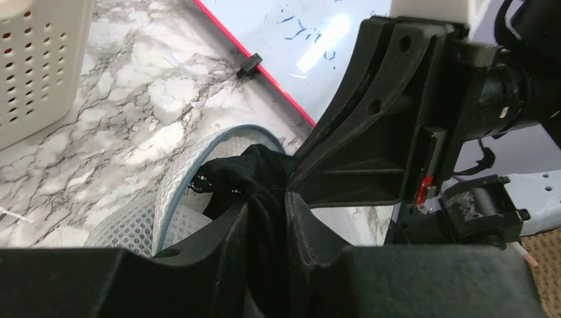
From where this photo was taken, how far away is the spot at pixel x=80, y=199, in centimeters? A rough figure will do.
22 cm from the camera.
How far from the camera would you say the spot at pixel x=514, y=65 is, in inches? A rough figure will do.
It's roughly 7 in from the lens.
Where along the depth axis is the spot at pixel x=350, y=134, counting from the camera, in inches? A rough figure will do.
Roughly 6 in from the viewpoint.
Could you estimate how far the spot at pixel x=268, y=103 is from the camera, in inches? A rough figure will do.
The spot at pixel x=268, y=103 sits about 16 in away.
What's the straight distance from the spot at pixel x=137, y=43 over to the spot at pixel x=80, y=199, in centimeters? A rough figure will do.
Roughly 20 cm.
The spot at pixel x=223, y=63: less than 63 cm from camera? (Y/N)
Y.
